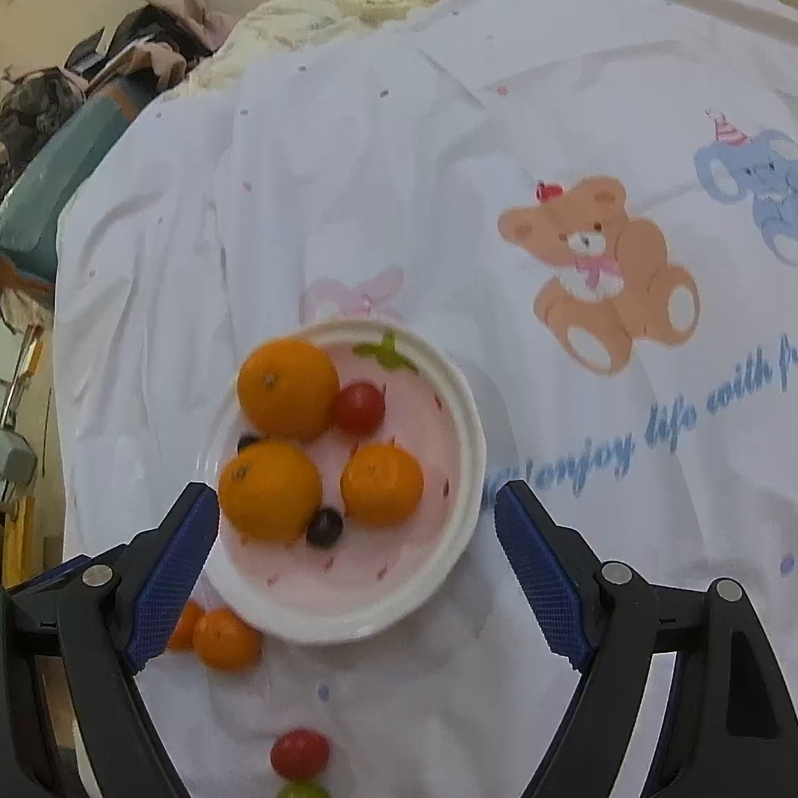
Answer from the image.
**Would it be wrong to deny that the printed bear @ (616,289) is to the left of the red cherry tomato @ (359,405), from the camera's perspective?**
No

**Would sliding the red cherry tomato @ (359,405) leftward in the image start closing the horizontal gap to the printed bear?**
No

